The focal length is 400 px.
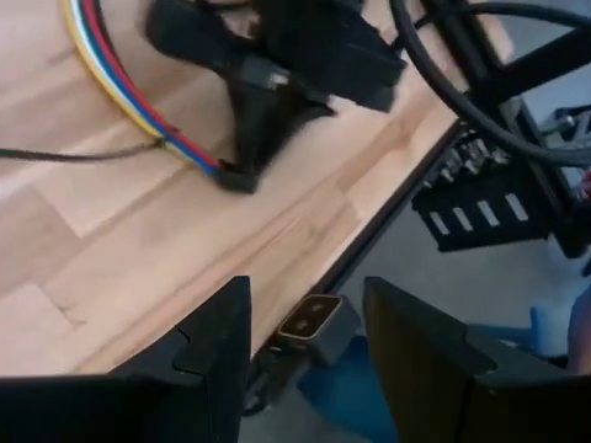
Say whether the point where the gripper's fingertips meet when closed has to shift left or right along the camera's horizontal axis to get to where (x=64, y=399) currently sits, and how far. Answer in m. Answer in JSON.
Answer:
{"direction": "left", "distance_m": 0.025}

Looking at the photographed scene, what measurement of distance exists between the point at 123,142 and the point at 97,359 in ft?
0.474

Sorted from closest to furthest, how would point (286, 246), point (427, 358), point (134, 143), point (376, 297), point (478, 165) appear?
point (427, 358) → point (376, 297) → point (134, 143) → point (286, 246) → point (478, 165)

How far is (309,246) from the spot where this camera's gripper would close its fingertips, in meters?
0.241

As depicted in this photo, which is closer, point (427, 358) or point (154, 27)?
point (427, 358)

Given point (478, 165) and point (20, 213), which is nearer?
point (20, 213)

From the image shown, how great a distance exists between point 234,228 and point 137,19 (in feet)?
0.575

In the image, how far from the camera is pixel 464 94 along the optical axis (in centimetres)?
53.9

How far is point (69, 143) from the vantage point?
25.1 cm

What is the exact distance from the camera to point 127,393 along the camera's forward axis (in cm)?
3.4

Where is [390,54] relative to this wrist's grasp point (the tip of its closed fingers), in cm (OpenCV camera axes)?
(5.1, -11.8, 12.7)

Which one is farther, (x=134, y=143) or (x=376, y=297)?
(x=134, y=143)

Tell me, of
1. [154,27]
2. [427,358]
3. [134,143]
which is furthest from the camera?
[134,143]

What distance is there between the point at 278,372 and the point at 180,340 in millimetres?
224

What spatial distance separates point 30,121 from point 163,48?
3.89 inches

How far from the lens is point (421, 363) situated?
74 millimetres

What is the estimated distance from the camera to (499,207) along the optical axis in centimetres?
59.8

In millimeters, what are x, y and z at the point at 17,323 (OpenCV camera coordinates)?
(-157, 58, 216)

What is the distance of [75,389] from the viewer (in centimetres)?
3.3

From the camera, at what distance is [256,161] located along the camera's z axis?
12.11 inches

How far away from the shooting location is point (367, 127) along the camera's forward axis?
429 millimetres

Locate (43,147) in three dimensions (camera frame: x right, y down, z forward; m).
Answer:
(-0.158, -0.047, 0.241)

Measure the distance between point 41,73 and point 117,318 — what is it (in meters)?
0.166

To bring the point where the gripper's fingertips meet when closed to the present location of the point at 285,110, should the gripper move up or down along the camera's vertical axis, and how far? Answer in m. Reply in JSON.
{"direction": "up", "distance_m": 0.101}

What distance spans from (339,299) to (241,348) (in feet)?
0.698

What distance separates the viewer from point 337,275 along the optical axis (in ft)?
1.182

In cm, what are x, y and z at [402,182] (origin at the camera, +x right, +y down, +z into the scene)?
(11.6, -4.2, 44.2)
